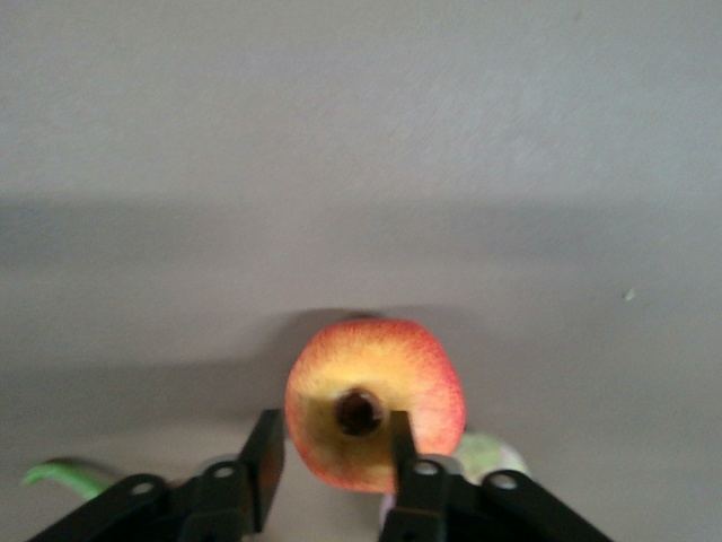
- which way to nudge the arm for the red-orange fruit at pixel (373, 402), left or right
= right
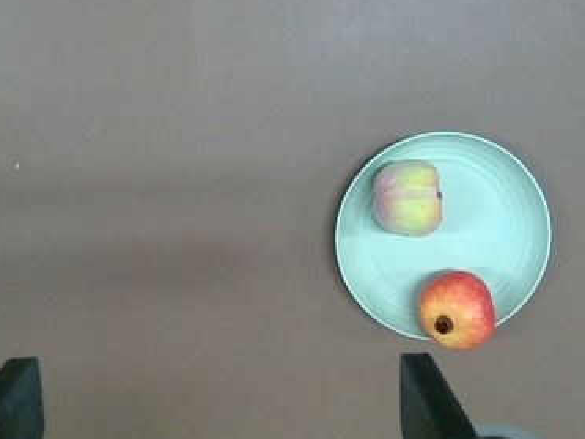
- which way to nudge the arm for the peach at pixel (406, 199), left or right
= right
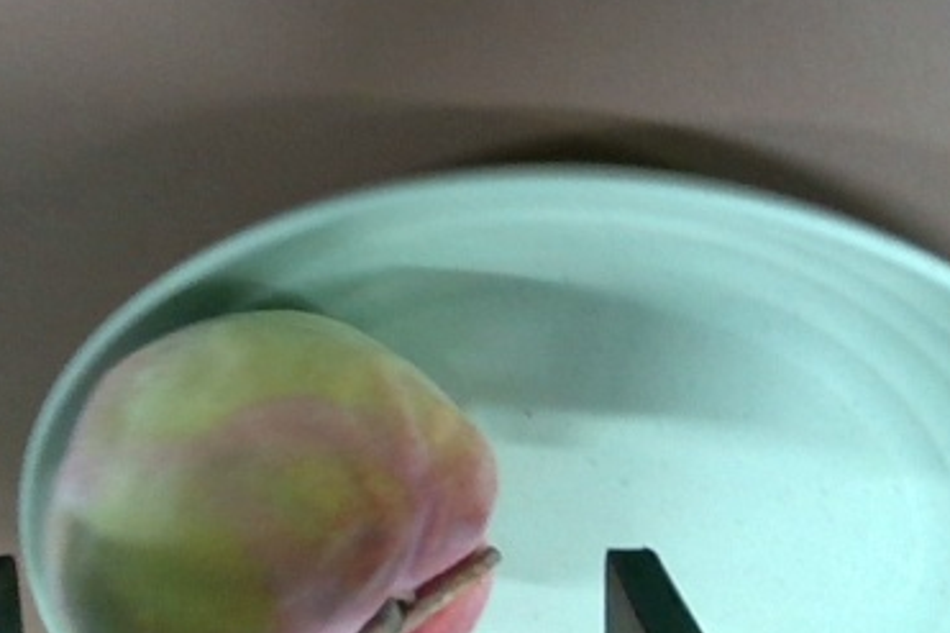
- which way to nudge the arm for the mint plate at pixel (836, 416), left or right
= right
